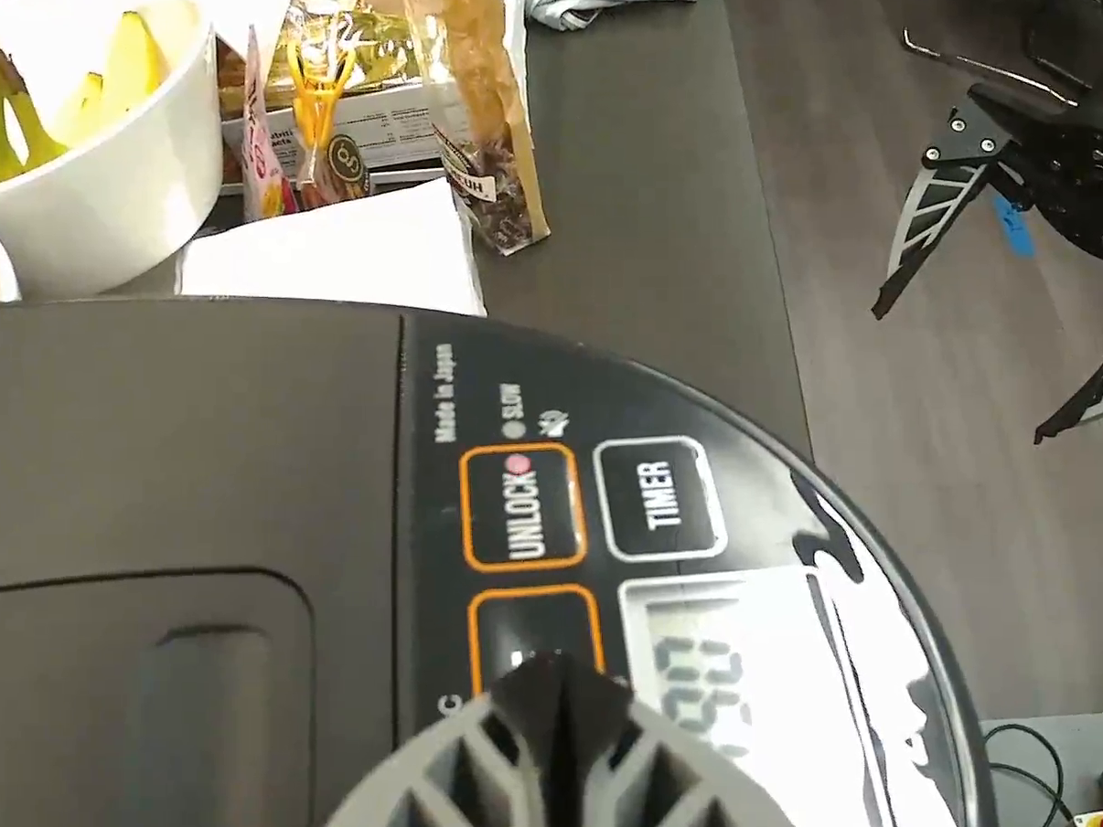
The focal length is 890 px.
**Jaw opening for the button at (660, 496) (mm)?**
18 millimetres

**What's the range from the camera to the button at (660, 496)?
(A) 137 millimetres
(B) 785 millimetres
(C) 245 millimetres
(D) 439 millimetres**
A

